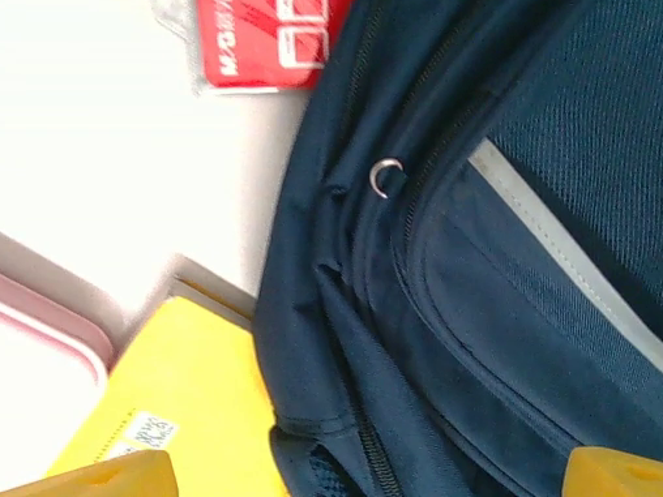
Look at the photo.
Q: To stop the white-grey strip at <488, 162> from being pushed sideways into the red packet at <260, 29>, which side of the white-grey strip at <488, 162> should a stopper go on, right or left, as the camera sees it?
A: left
Q: Between the claim that the yellow book at <187, 394> is further left than the white-grey strip at <488, 162> and the claim that the white-grey strip at <488, 162> is further left than the yellow book at <187, 394>, which is correct, the second claim or the first claim?
A: the first claim
Q: To close the sideways distance to the yellow book at <187, 394>, should the arm shift left or right as seen by the wrist camera?
A: left
Q: If you faced the camera, which of your ears, left or right, would be farther from the bag at <521, 270>?
A: right
Q: Sorting the red packet at <260, 29> and the yellow book at <187, 394> by pixel row counted from the top, smallest first, which ends up first in the list: the red packet at <260, 29> or the yellow book at <187, 394>?
A: the red packet
